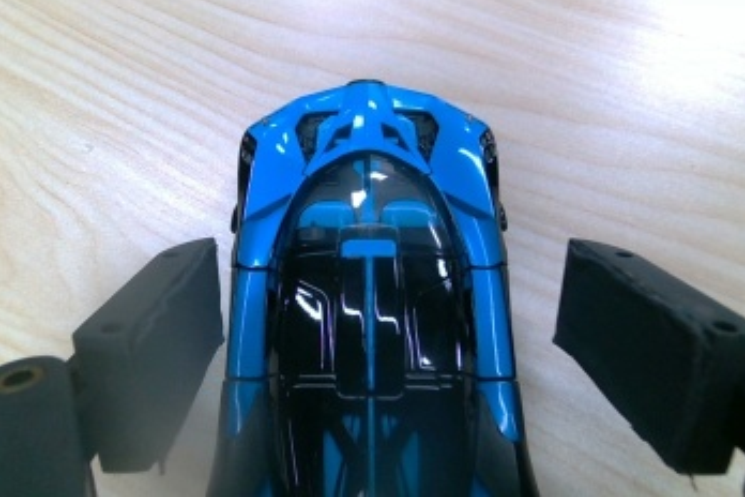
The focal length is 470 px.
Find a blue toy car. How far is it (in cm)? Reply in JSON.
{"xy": [373, 405], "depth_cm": 7.6}
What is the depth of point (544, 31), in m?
0.164
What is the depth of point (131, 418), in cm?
6.3
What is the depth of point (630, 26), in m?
0.163
